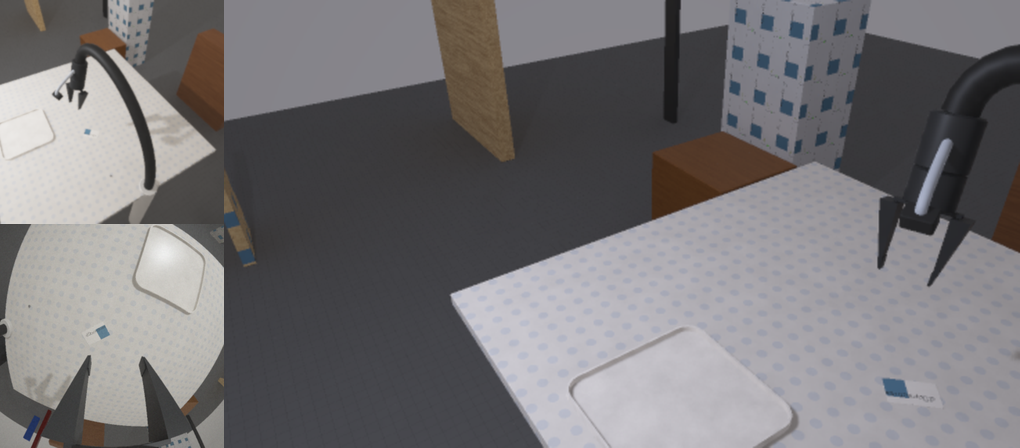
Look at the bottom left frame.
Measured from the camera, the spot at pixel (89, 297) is 34.4 cm away.
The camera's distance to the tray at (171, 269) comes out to 31.4 cm.
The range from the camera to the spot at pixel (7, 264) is 77.7 cm.
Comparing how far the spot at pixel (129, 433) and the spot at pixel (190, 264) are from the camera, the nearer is the spot at pixel (190, 264).
